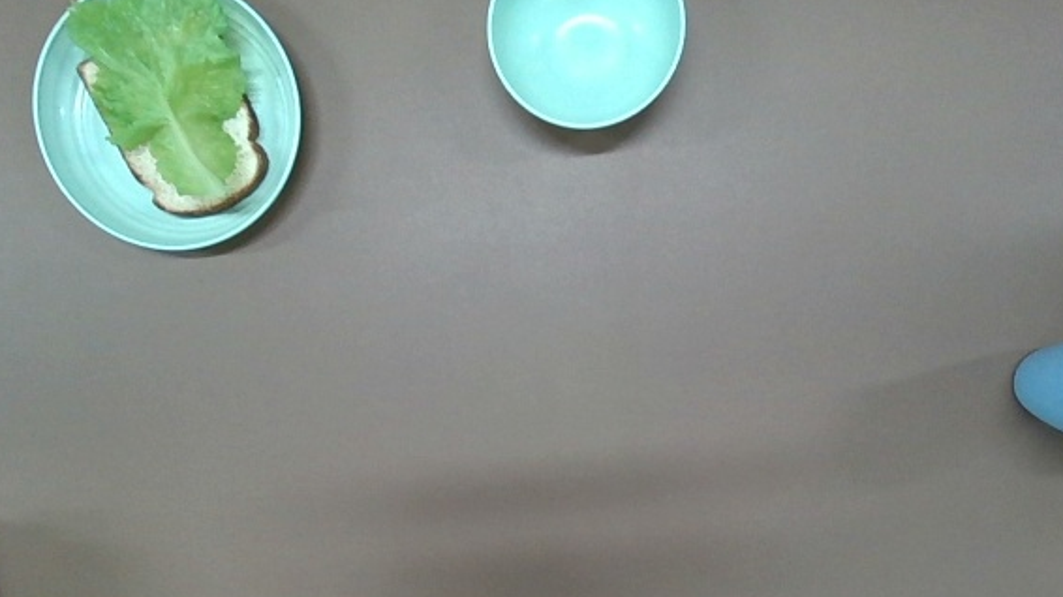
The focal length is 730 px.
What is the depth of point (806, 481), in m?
0.580
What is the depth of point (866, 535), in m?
0.584
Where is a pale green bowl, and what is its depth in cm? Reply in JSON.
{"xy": [588, 12], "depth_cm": 52.9}
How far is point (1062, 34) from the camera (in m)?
0.535
